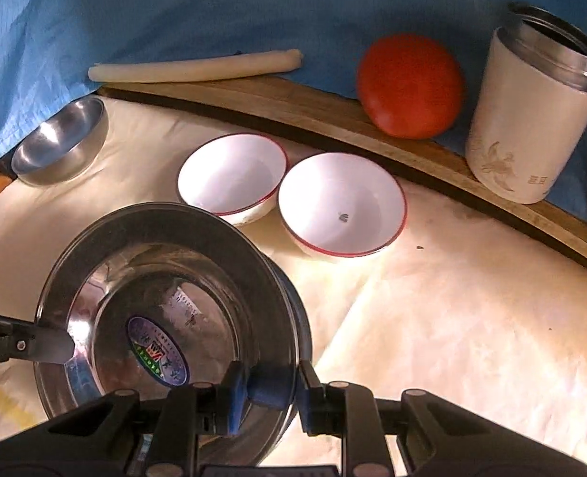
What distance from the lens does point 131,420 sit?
0.231ft

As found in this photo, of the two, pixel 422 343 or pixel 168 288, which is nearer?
pixel 168 288

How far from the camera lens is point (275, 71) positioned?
27.0 cm

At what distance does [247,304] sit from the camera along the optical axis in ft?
0.487

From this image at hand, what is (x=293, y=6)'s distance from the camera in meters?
0.242

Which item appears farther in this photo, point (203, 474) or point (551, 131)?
point (551, 131)

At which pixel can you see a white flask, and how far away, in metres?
(535, 112), 0.140 metres

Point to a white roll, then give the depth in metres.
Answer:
(193, 68), 0.279 metres

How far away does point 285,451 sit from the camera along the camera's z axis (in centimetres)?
17.7

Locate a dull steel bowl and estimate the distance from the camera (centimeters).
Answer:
(61, 138), 34.0 centimeters

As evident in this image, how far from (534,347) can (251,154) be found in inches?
10.42

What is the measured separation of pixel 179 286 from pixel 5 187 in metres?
0.316

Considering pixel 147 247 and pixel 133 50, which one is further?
pixel 133 50

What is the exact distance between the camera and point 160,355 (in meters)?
0.159

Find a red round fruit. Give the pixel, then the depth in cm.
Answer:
[409,85], 19.1 cm

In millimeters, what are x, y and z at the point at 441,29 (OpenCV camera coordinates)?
(94, -135, 182)

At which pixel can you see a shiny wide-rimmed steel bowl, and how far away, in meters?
(168,287), 0.164 meters

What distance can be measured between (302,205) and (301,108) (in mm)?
74

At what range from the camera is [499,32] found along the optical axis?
14.0cm

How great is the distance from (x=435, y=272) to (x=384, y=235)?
47 millimetres

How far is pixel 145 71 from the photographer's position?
294 millimetres

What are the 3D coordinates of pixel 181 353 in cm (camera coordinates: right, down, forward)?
(-5.4, 5.5, 15.8)
